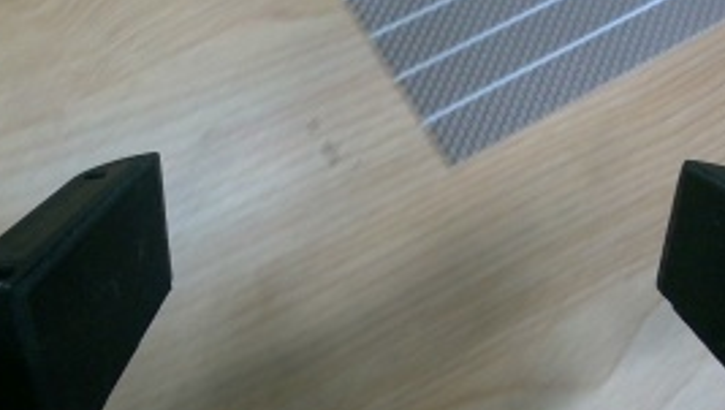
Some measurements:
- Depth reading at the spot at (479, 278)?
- ~13.1 cm
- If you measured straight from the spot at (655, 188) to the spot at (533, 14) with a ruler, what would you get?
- ~5.1 cm
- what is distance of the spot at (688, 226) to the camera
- ~9.2 cm
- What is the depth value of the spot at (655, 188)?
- ~13.6 cm
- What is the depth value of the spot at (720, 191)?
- ~8.4 cm
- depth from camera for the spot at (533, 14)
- ~14.5 cm
